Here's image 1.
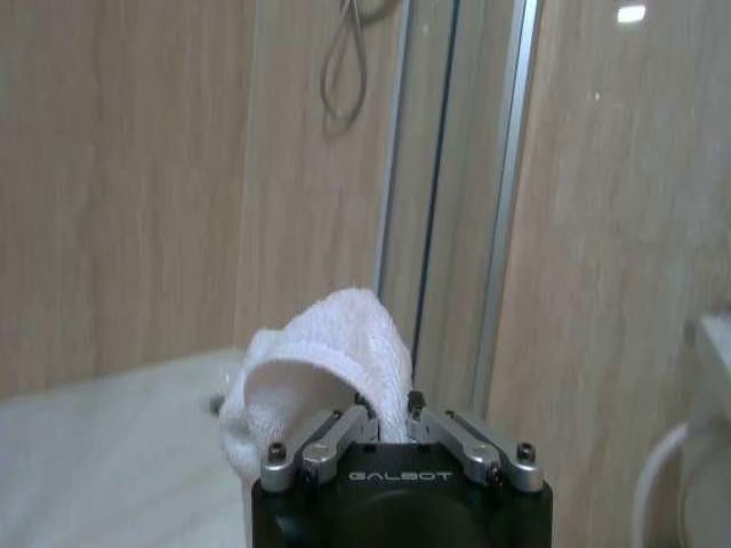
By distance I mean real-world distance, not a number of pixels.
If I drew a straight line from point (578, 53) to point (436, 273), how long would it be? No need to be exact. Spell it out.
four hundred twenty millimetres

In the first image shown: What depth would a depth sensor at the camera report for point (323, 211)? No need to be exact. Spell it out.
nine hundred ninety-nine millimetres

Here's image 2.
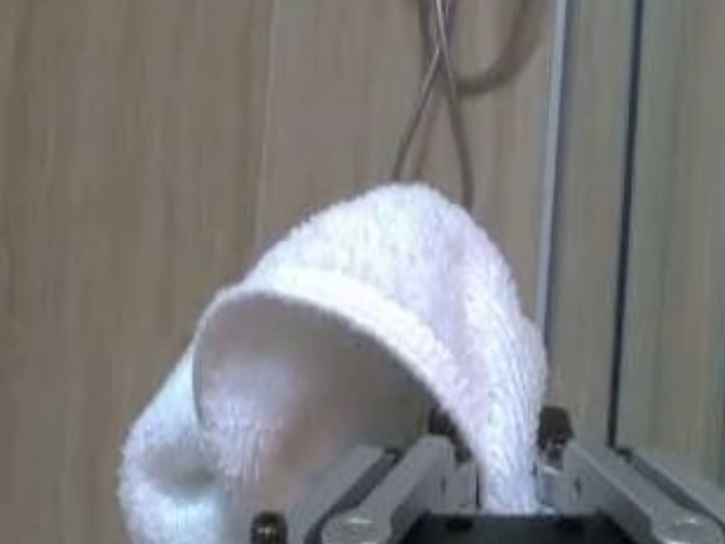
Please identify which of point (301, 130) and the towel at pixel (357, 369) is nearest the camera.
the towel at pixel (357, 369)

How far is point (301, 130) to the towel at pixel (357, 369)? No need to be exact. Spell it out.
one thousand ninety-four millimetres

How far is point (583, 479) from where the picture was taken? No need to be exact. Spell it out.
one hundred seventy-three millimetres

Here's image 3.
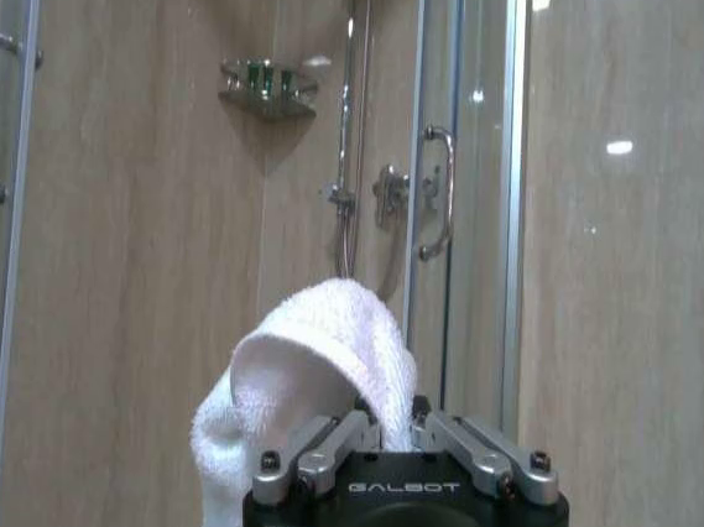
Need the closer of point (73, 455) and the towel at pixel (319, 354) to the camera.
the towel at pixel (319, 354)

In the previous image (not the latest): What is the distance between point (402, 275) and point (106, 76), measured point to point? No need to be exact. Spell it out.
one thousand twenty millimetres

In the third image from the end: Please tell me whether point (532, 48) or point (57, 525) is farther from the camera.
point (532, 48)

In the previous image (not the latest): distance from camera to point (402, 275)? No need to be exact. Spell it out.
one hundred ninety-one millimetres

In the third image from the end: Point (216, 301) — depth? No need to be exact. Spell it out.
one thousand one hundred sixty-three millimetres

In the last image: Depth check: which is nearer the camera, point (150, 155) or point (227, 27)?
point (150, 155)

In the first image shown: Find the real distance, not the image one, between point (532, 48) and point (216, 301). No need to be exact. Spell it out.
nine hundred ninety millimetres

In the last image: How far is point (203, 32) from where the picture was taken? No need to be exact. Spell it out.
one thousand one hundred fifty-seven millimetres

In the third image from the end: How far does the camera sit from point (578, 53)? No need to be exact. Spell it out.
seven hundred four millimetres

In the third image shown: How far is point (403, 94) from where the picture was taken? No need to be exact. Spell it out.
one thousand eighty-two millimetres

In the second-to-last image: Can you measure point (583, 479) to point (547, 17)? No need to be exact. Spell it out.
eight hundred seventy-five millimetres

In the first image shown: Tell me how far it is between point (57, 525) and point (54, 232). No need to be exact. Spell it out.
four hundred fifty millimetres

